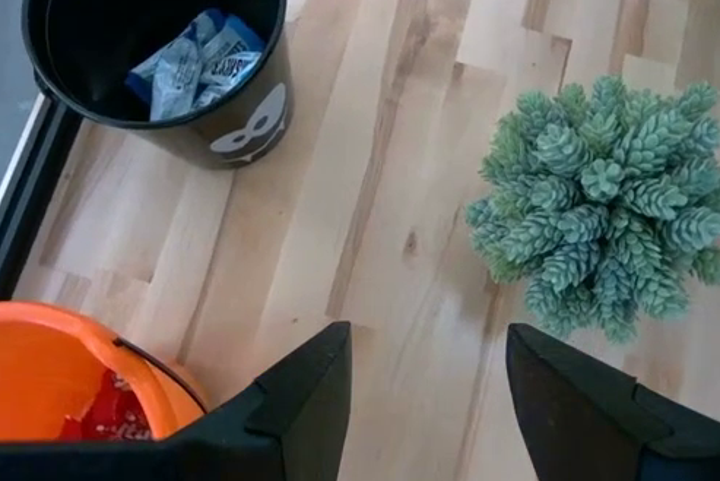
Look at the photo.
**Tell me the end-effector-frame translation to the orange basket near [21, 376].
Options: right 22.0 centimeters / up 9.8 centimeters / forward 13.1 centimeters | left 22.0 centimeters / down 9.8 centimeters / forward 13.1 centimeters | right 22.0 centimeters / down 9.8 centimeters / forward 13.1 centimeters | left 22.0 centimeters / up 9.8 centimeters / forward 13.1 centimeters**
left 22.0 centimeters / down 9.8 centimeters / forward 13.1 centimeters

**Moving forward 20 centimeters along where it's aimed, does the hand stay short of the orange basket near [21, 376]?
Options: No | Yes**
No

